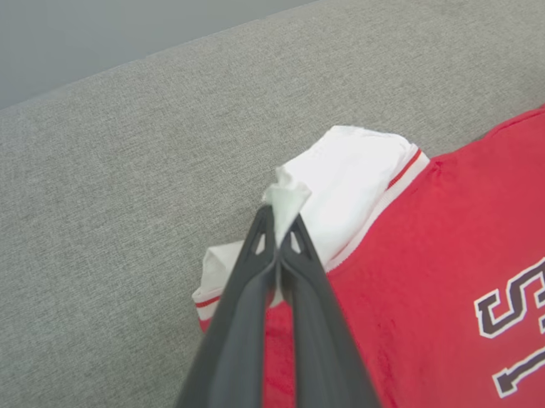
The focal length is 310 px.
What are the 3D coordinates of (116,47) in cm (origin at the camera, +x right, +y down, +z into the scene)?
(-22.9, -23.1, 43.1)

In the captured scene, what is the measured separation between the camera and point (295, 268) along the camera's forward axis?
7.8cm

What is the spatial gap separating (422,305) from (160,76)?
0.247 m

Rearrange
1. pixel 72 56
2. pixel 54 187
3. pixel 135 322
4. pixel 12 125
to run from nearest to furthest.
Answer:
pixel 135 322
pixel 54 187
pixel 12 125
pixel 72 56

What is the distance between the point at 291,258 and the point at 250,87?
18.8 centimetres

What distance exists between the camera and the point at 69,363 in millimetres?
155

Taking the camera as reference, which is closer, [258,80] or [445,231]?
[445,231]

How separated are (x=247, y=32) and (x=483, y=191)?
0.232 m

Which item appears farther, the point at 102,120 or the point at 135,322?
the point at 102,120

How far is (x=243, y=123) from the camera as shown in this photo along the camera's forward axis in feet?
0.716

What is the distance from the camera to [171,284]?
17.3 cm

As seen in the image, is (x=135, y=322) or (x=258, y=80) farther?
(x=258, y=80)

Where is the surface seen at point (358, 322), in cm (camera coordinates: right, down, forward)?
(4.8, 6.5, 17.2)

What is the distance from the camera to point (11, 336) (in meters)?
0.157

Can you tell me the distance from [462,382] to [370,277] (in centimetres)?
7.3

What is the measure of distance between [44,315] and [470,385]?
0.775ft

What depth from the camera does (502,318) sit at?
18.1 centimetres

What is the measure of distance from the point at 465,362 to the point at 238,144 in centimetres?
18.9

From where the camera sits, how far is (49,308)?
0.535 ft

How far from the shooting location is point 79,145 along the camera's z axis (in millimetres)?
205

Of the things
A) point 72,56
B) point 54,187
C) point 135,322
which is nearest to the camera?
point 135,322

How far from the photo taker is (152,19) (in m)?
0.424

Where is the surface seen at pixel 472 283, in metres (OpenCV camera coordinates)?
(0.120, 0.048, 0.186)
